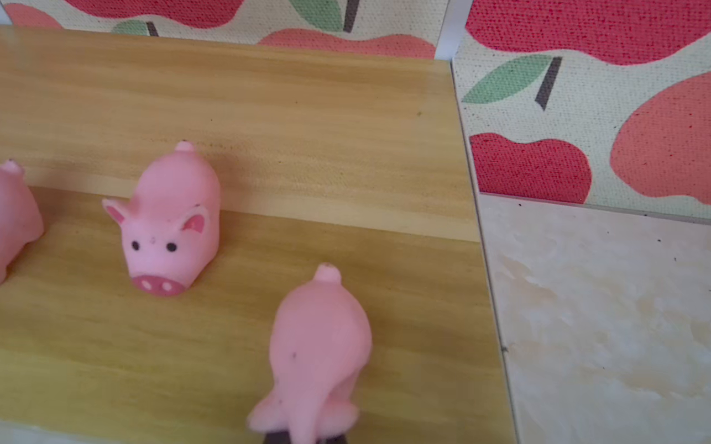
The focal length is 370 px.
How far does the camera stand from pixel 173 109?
6.83 inches

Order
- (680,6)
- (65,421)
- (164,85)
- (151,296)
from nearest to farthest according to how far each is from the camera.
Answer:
(65,421), (151,296), (164,85), (680,6)

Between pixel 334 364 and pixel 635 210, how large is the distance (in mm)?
451

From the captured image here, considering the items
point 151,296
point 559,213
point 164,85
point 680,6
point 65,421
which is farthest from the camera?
point 559,213

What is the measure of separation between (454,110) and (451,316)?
4.15 inches

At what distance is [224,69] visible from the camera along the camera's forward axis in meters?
0.196

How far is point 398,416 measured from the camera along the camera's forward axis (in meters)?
0.112

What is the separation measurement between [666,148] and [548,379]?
231 millimetres

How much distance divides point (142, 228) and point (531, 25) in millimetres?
307

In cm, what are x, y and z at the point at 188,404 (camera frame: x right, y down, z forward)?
(-4.9, 5.0, 10.5)

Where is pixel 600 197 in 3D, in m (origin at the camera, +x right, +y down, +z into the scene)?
(0.245, -0.025, 0.421)

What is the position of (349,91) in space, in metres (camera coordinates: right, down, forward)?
(-0.004, -0.066, 0.196)

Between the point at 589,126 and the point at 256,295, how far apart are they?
348mm

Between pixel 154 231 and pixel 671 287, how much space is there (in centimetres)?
40.4

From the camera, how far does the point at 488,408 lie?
11.7cm

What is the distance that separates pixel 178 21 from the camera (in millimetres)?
292

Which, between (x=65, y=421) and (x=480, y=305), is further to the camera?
(x=480, y=305)

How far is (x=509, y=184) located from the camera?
0.412 m

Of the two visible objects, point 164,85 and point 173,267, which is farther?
point 164,85

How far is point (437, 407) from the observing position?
0.377ft

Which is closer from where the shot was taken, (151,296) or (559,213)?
(151,296)

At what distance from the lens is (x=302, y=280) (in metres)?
0.131

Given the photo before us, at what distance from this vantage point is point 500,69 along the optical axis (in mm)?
323
